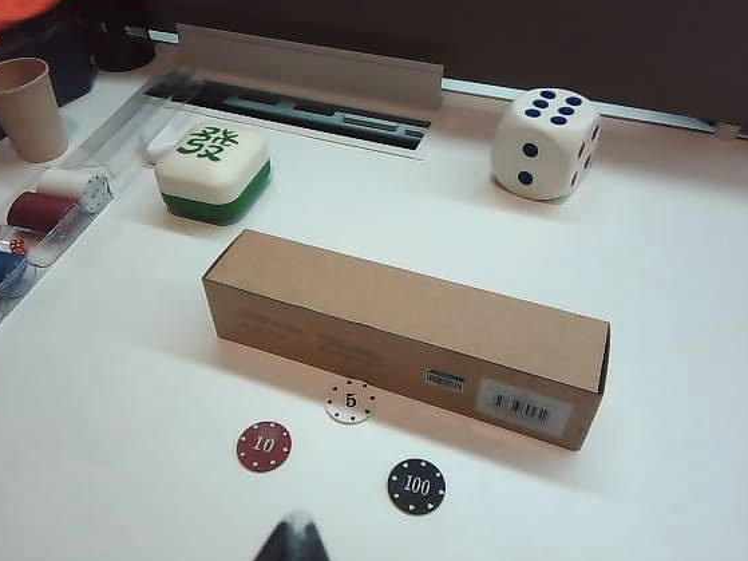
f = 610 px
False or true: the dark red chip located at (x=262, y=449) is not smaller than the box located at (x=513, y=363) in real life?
False.
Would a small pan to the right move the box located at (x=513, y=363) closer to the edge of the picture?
No.
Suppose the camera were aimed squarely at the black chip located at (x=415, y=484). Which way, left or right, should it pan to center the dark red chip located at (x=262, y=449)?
Left.
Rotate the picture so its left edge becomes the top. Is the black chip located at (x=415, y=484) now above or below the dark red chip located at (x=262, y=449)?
Below.
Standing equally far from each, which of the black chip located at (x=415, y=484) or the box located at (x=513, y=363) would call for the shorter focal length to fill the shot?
The box.
